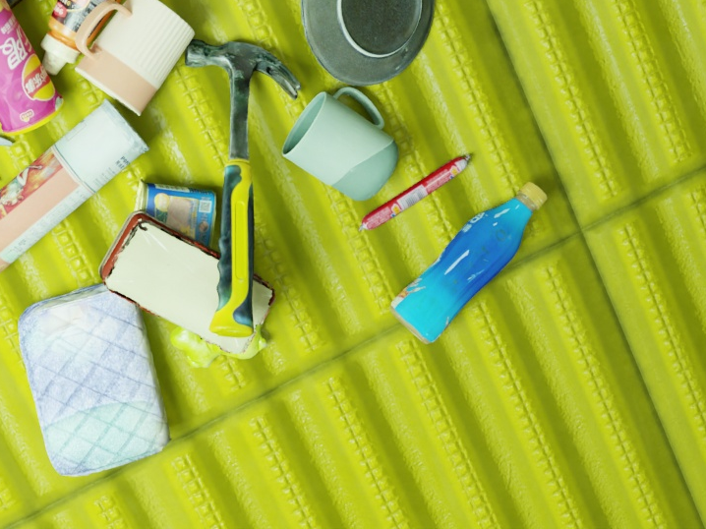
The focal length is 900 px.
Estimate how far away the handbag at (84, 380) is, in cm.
97.9
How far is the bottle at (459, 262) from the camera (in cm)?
103.1
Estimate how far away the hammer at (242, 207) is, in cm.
92.6
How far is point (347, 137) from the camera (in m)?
0.951
